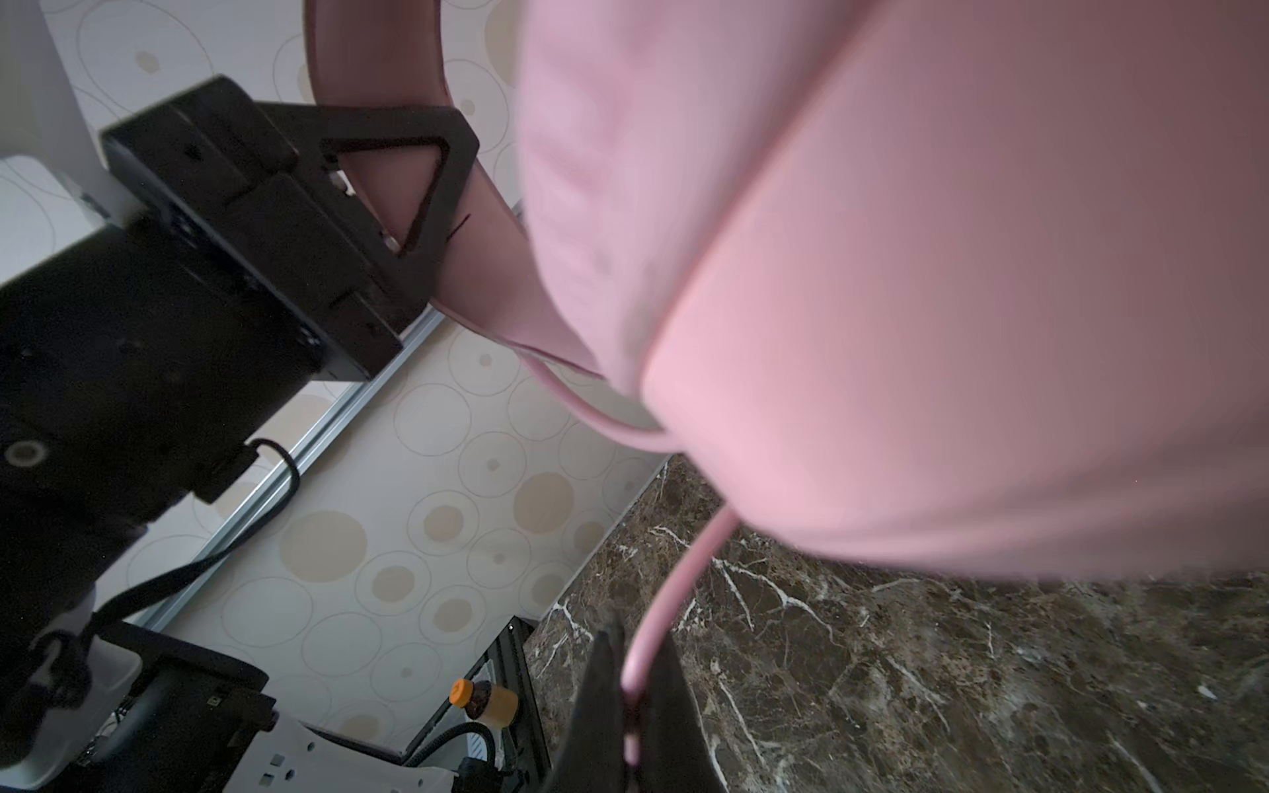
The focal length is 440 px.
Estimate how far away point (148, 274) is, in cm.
11.4
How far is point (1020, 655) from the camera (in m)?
0.33
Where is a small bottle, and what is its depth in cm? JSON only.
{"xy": [491, 703], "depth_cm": 60.1}
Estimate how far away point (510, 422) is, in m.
0.71
